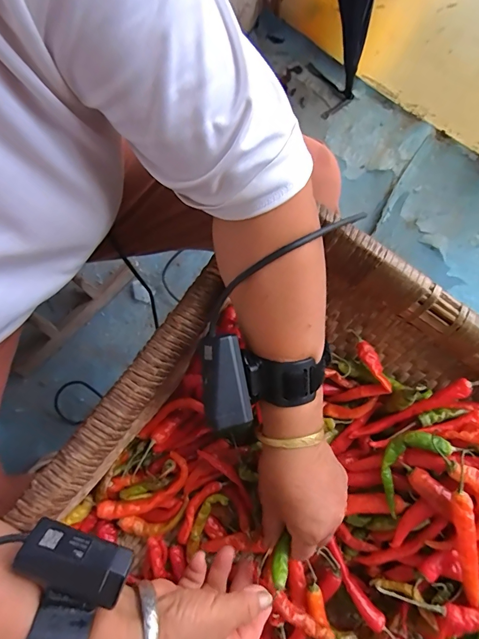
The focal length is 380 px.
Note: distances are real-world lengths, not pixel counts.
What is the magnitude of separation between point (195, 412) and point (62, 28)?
12.71 inches

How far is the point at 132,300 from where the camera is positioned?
0.748 m

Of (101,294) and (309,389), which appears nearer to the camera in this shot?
(309,389)

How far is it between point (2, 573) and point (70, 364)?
0.516 m

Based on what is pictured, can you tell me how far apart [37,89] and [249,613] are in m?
0.366

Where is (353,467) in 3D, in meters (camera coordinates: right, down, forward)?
(0.108, 0.140, 0.354)

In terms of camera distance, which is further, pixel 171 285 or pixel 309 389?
pixel 171 285

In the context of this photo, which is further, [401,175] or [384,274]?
[401,175]

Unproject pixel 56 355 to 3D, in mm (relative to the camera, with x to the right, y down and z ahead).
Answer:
(-351, 69, 723)

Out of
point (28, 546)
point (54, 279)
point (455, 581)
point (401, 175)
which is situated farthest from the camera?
point (401, 175)

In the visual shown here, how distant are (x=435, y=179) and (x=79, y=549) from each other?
2.936ft

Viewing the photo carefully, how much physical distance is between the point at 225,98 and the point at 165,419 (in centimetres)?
29.8

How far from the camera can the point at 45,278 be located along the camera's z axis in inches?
11.19

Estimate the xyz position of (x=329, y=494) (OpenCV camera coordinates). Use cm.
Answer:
(7.2, 14.1, 30.3)

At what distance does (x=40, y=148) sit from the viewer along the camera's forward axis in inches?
8.23

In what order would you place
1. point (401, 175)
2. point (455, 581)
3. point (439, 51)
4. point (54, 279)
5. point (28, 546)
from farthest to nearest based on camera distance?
point (401, 175) > point (439, 51) > point (455, 581) > point (54, 279) > point (28, 546)

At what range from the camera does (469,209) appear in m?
0.810

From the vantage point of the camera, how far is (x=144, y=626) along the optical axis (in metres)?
0.250

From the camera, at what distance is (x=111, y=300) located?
2.456 ft

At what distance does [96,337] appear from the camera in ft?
2.426

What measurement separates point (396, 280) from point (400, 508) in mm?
206

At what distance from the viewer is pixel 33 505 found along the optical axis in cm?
28.9

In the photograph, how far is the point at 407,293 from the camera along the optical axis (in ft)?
1.071
